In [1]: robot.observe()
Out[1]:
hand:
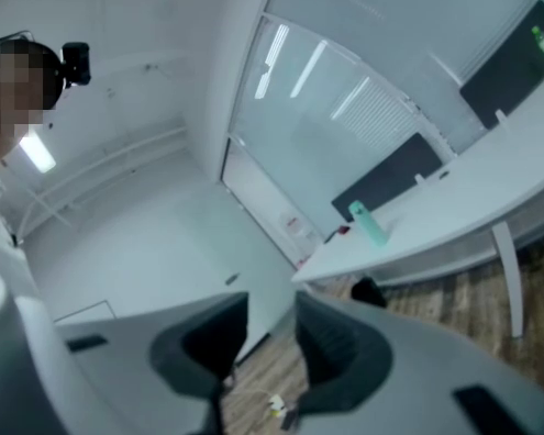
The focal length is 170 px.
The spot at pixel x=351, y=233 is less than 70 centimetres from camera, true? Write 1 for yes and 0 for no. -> 0
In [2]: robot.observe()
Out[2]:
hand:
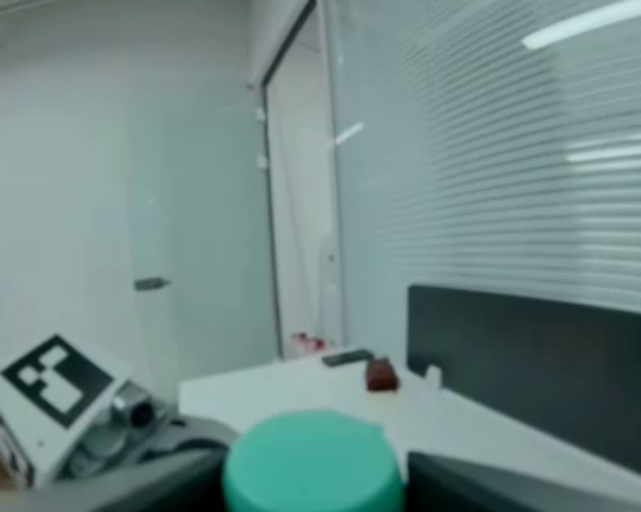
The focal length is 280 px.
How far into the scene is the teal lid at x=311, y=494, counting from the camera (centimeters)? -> 6 centimetres
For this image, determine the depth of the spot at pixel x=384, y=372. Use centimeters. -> 66 centimetres
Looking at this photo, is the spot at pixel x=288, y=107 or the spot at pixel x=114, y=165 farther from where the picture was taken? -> The spot at pixel x=288, y=107
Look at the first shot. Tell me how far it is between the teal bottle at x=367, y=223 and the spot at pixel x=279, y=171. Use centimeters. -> 112 centimetres
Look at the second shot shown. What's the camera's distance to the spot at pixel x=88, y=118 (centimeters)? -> 156 centimetres
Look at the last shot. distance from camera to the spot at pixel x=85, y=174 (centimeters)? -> 152 centimetres
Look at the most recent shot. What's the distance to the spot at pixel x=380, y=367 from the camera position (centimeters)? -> 70 centimetres
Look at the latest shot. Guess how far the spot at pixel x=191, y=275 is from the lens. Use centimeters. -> 173 centimetres
